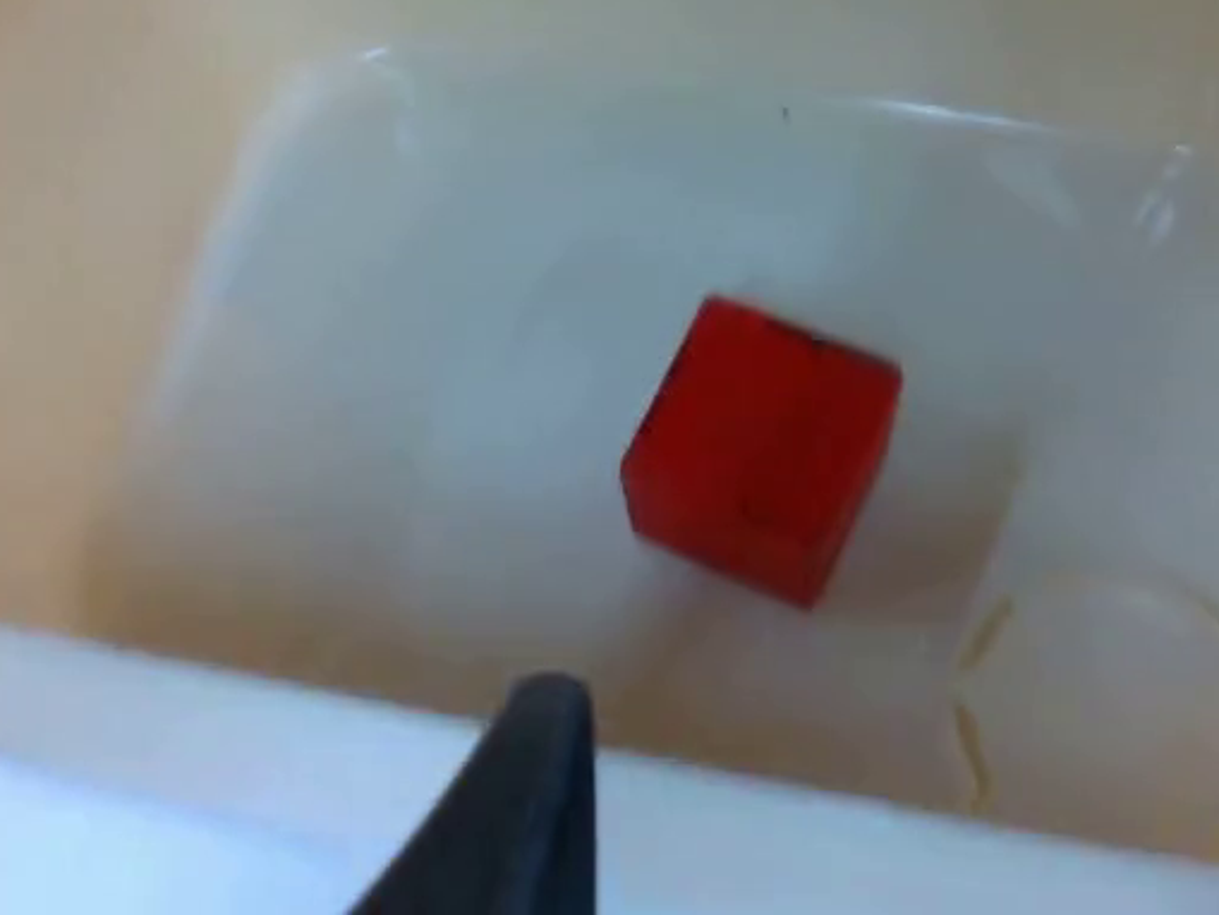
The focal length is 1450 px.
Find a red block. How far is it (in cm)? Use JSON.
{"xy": [760, 449], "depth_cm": 32.3}
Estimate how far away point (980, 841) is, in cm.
19.2
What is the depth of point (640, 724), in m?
0.348
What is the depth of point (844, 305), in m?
0.395
